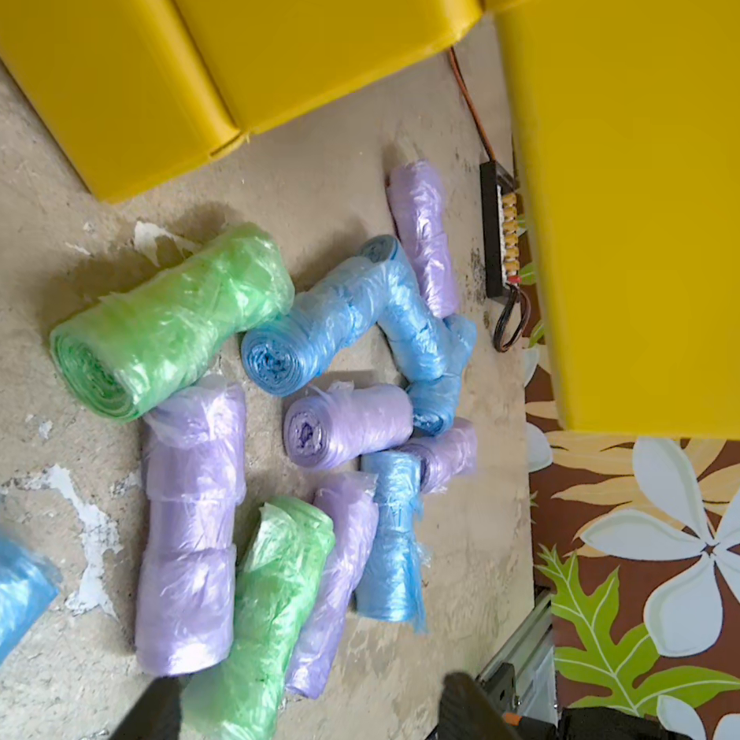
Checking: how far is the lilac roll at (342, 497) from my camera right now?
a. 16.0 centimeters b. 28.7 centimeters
b
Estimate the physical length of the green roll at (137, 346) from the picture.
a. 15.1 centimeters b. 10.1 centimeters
b
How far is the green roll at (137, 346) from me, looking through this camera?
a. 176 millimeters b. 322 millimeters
a
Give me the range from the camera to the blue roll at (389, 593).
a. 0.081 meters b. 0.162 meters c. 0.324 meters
c
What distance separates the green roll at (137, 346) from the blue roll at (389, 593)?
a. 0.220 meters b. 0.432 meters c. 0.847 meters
a
